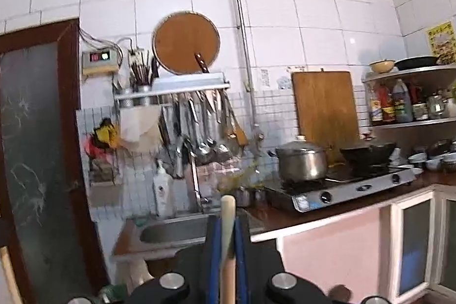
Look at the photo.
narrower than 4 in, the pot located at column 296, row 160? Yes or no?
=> No.
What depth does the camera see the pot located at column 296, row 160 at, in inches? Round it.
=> 52 in.
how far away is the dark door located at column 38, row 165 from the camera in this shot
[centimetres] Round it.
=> 144 cm.
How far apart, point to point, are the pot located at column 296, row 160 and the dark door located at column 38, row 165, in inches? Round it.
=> 53 in.
